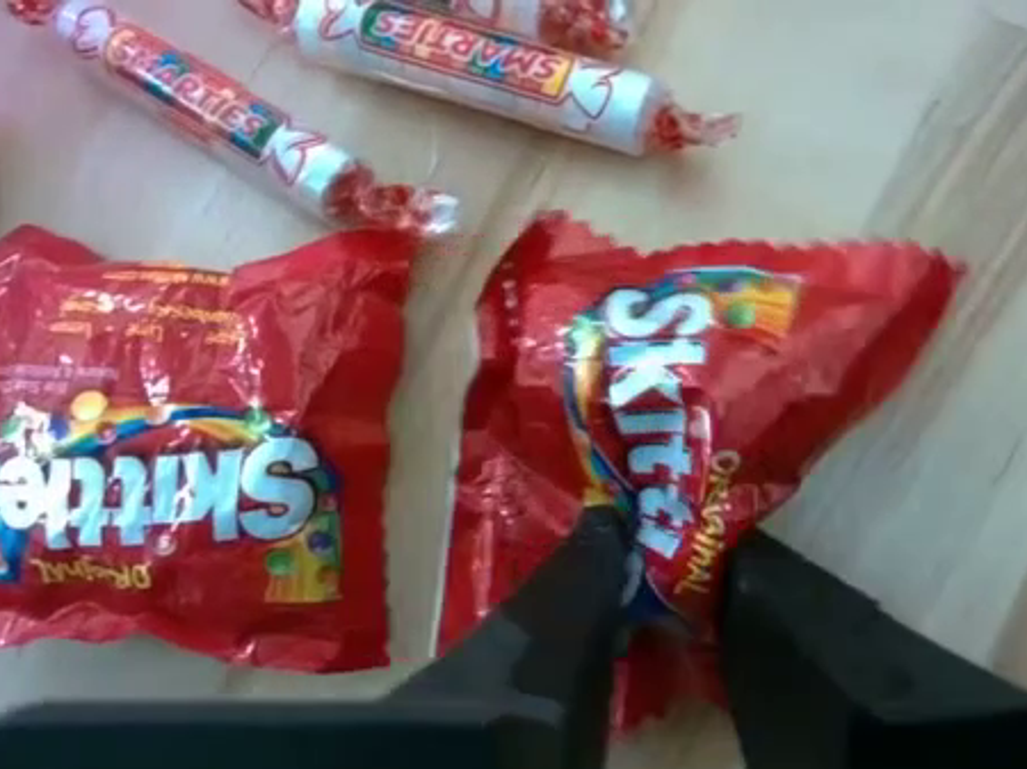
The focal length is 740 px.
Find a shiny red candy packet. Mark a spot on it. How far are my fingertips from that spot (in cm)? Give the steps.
Where the fingertips would meet: at (666, 546), depth ≈ 11.0 cm
Shiny red candy packet: at (142, 471), depth ≈ 10.6 cm
Ahead = object depth - fingertip depth = 10.6 - 11.0 = -0.4 cm
Right of the fingertips ≈ -7.6 cm
Down from the fingertips ≈ -1.1 cm
Straight-line distance = √(ahead² + right² + down²) = √((-0.4)² + (-7.6)² + (-1.1)²) = 7.7 cm
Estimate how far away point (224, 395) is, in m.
0.11
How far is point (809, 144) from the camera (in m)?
0.12
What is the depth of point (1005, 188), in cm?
11.7
